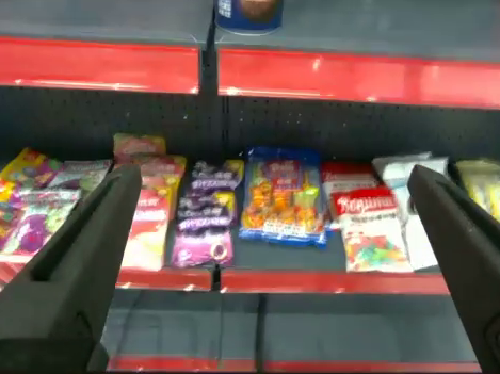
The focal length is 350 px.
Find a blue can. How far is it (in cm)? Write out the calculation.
Pixel: (247, 11)
Edge pixels: (216, 14), (281, 14)
Apparent span = 281 − 216 = 65 px
Real span ≈ 6.1 cm
Distance from the camera = focal length × real span / apparent span = 350 × 6.1 / 65 = 32.8 cm
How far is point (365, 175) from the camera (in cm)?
75.7
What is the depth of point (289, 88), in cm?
32.0
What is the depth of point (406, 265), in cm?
63.7
